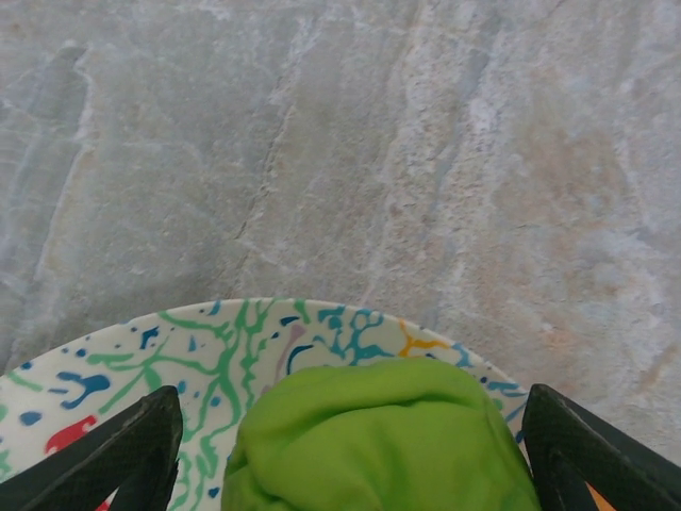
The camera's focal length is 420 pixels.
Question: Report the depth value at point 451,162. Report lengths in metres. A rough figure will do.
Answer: 0.17 metres

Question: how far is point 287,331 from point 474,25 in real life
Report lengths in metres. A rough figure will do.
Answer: 0.16 metres

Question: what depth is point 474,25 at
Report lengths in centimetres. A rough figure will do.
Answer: 19 centimetres

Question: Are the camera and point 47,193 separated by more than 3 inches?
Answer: yes

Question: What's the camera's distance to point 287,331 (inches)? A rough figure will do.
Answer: 5 inches

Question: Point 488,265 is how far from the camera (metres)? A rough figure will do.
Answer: 0.16 metres

